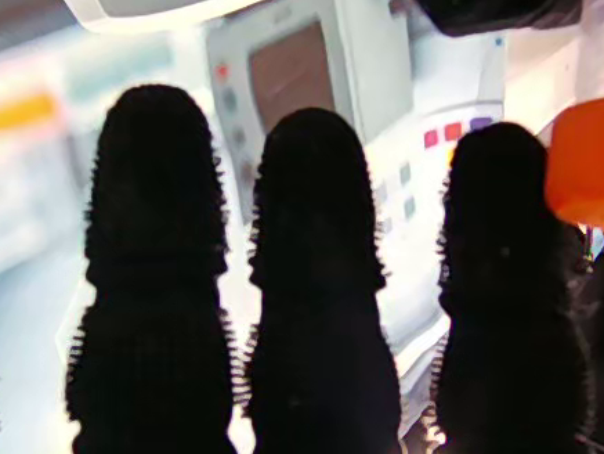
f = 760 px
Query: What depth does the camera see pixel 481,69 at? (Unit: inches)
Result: 53.1 in
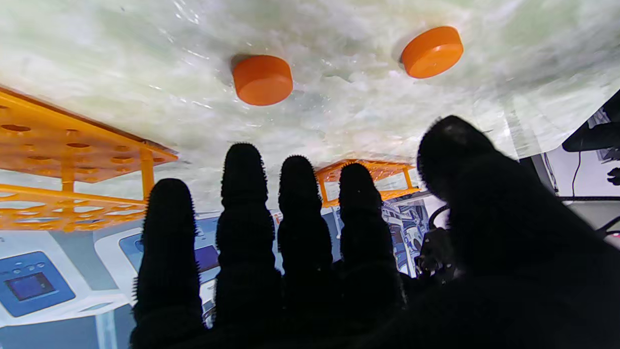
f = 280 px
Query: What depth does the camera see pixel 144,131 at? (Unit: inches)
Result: 8.2 in
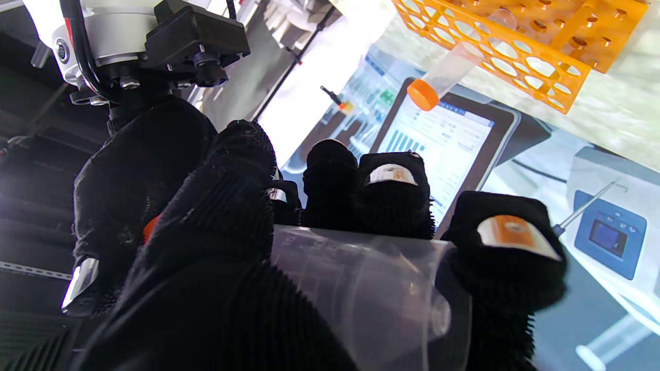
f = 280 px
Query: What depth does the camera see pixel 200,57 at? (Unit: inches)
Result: 5.7 in
